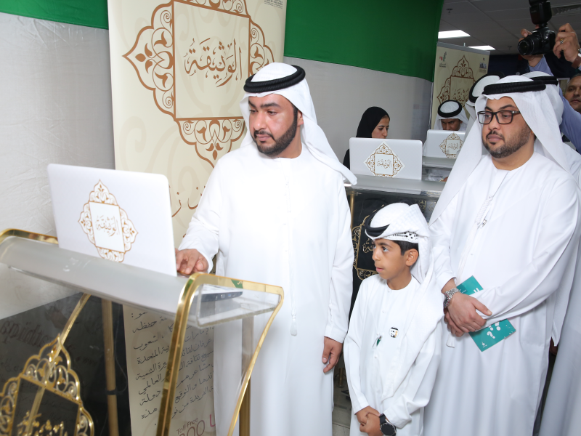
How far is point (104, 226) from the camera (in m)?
0.929
